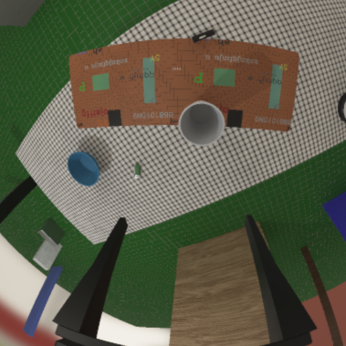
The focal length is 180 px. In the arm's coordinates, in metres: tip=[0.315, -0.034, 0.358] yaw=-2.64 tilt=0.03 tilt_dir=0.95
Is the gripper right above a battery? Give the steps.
Battery: at (203, 36)
Where the gripper would land: (194, 115)
Error right in the picture ≈ 0.026 m
Error up in the picture ≈ 0.181 m
Picture right, in the arm's axes = (cos(yaw), sin(yaw)) = (cos(-2.64), sin(-2.64)) = (-0.877, -0.481)
Picture up, in the arm's axes = (-sin(yaw), cos(yaw)) = (0.481, -0.877)
Move = error right × picture right + error up × picture up = 0.026 × (-0.877, -0.481) + 0.181 × (0.481, -0.877) = (0.064, -0.171) m
Goal = tip + move = (0.315, -0.034) + (0.064, -0.171) = (0.379, -0.205) m
Length of the move = √(0.064² + (-0.171)²) = 0.183 m
Lined up (within 0.02 m)? 0.183 ≥ 0.02, so no
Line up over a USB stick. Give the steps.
USB stick: at (137, 171)
Where the gripper would land: (194, 115)
Error right in the picture ≈ -0.158 m
Error up in the picture ≈ -0.138 m
Picture right, in the arm's axes = (cos(yaw), sin(yaw)) = (cos(-2.64), sin(-2.64)) = (-0.877, -0.481)
Picture up, in the arm's axes = (-sin(yaw), cos(yaw)) = (0.481, -0.877)
Move = error right × picture right + error up × picture up = -0.158 × (-0.877, -0.481) + (-0.138) × (0.481, -0.877) = (0.072, 0.197) m
Goal = tip + move = (0.315, -0.034) + (0.072, 0.197) = (0.387, 0.163) m
Length of the move = √(0.072² + 0.197²) = 0.210 m
Already lined up (within 0.02 m)? 0.210 ≥ 0.02, so no
